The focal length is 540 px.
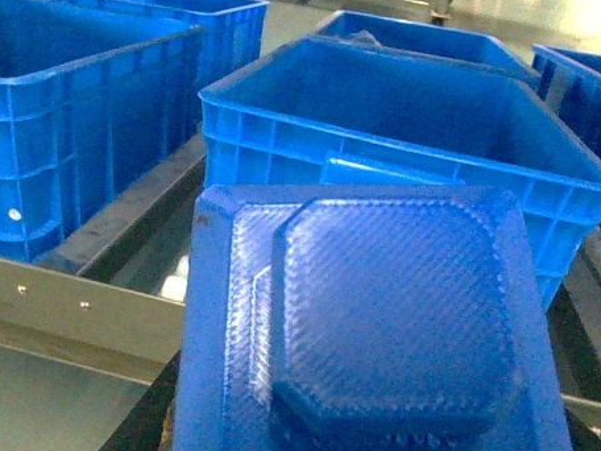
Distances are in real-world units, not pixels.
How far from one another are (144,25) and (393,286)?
79.5cm

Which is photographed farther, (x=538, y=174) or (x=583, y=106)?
(x=583, y=106)

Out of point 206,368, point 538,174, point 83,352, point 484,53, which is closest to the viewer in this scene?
point 206,368

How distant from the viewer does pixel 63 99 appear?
44.3cm

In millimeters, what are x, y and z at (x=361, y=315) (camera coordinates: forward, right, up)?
(61, 7, -10)

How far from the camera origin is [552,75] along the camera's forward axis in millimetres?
1004

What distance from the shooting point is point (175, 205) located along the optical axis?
618 mm

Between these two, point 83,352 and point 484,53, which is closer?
point 83,352

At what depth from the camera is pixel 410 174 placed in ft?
1.27

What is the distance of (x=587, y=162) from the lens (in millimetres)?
424

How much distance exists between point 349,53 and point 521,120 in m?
0.26

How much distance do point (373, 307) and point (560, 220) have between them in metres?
0.38

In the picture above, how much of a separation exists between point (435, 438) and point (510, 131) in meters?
0.69

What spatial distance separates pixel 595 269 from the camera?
1.874ft

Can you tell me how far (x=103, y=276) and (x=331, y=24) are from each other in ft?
2.27

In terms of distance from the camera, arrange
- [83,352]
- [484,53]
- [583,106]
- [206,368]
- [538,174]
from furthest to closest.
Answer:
[484,53] > [583,106] > [83,352] > [538,174] > [206,368]

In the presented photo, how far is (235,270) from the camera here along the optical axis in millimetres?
64

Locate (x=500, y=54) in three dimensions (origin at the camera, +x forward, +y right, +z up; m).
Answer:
(0.989, 0.370, 0.317)

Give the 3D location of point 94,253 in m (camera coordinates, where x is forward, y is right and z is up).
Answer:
(0.463, -0.180, -0.025)

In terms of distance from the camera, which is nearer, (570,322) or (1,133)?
(1,133)

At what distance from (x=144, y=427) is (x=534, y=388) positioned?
0.05m

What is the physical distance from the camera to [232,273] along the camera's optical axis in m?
0.06

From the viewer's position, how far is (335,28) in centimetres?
104.5
